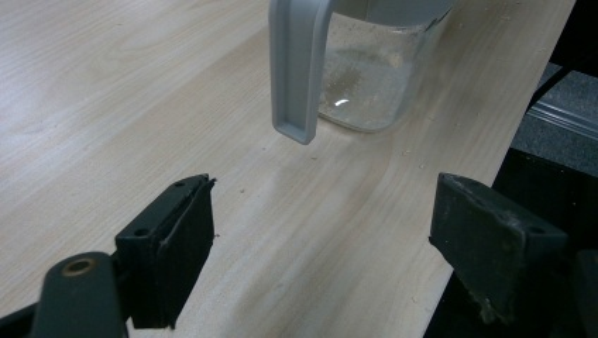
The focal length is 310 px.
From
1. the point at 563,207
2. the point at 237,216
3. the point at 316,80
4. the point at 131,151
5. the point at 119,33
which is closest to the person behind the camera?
the point at 316,80

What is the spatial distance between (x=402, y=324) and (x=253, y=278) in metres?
0.066

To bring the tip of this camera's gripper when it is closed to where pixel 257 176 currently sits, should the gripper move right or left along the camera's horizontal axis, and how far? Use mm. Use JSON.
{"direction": "left", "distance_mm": 32}

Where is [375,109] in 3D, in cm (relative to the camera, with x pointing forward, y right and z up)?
(18.2, 4.6, 3.6)

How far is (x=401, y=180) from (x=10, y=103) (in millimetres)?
247

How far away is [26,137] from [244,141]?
130 mm

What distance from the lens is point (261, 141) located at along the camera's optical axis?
0.588 ft

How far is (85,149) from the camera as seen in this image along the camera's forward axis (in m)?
0.176

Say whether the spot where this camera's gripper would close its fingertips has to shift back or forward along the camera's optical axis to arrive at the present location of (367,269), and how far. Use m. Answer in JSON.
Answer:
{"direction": "forward", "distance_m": 0.025}

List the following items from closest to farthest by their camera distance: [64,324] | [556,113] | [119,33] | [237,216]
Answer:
[64,324], [237,216], [119,33], [556,113]

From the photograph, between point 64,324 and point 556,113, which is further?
point 556,113

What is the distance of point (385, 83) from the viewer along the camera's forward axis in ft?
0.593

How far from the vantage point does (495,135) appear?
18.2 cm

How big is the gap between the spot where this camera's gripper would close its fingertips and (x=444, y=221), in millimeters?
42

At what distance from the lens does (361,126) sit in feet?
0.585

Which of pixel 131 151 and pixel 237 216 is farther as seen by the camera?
pixel 131 151

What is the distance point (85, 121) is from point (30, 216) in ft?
0.208

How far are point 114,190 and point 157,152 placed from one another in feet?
0.098

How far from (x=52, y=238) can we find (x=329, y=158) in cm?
14.4

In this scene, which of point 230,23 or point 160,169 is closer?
point 160,169

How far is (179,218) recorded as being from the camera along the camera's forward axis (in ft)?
0.244

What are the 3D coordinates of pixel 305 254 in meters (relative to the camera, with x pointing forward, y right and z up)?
(0.143, 0.003, -0.040)

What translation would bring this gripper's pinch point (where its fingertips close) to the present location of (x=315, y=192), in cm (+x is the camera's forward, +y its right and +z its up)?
(4.7, -0.1, -0.5)

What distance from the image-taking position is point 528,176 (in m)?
0.330

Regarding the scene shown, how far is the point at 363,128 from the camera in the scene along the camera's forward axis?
0.178 meters

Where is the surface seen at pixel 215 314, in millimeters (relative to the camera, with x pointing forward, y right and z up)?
(128, -35, -61)

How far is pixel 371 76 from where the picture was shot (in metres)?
0.181
